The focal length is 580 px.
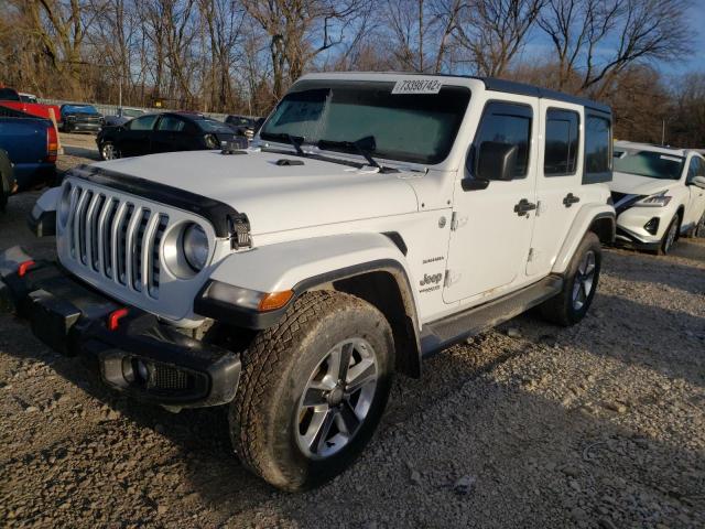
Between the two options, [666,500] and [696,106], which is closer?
[666,500]

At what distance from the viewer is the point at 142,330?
2.34 meters

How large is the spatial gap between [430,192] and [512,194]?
0.96 m

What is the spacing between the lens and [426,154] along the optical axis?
341cm

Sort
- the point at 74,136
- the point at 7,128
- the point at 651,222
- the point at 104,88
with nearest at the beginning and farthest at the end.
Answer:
the point at 7,128, the point at 651,222, the point at 74,136, the point at 104,88

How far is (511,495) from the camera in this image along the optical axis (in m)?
2.79

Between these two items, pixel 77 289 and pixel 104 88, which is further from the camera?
pixel 104 88

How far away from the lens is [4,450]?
9.30 ft

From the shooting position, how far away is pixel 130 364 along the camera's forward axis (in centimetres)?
239

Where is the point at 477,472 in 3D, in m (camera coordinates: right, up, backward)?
(0.64, -1.07, -2.96)

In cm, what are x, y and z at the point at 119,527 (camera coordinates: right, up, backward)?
(-97, -109, -239)

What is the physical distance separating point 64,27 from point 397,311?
46577 mm

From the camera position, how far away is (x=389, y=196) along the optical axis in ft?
9.75

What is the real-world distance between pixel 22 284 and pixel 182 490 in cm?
129

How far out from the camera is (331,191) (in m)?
2.79

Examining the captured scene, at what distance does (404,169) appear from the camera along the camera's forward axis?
339 cm

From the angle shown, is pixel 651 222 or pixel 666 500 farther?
pixel 651 222

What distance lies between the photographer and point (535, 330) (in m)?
5.16

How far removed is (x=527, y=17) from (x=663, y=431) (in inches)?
1245

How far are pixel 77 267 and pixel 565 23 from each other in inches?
1467

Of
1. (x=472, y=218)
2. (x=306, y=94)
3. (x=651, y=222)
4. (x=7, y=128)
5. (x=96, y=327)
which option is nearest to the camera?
(x=96, y=327)

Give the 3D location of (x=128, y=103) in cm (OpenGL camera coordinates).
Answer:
(-1796, 1293, -4619)

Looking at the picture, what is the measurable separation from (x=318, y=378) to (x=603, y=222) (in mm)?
3738
